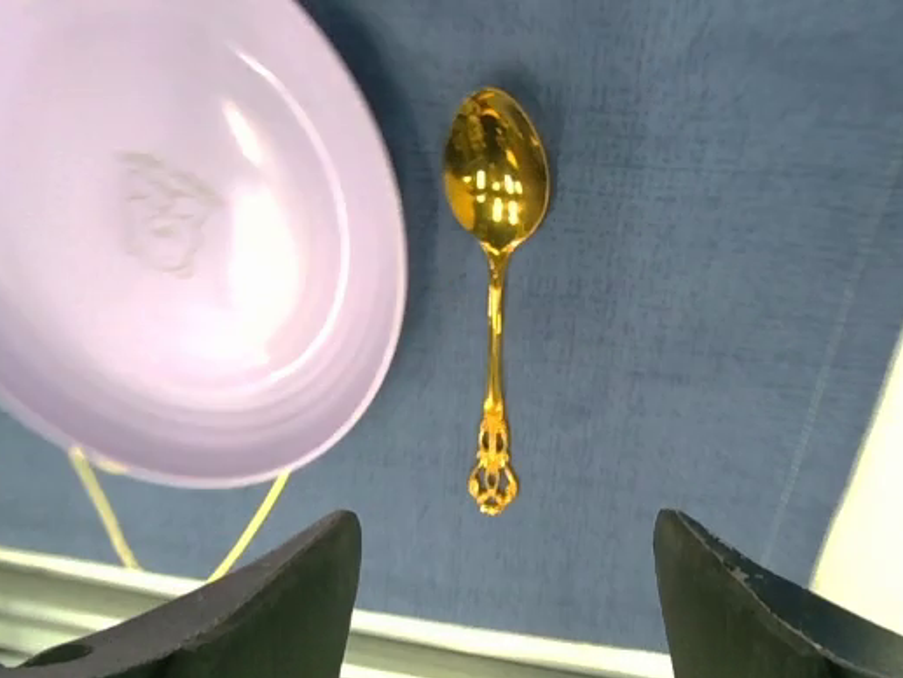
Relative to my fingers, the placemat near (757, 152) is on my right.
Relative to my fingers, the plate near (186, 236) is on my left.
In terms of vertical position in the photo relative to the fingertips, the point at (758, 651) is further down.
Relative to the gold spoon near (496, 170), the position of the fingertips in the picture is lower.
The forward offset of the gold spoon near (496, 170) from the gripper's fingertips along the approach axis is 114 mm.
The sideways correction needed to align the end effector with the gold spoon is 4 mm left.
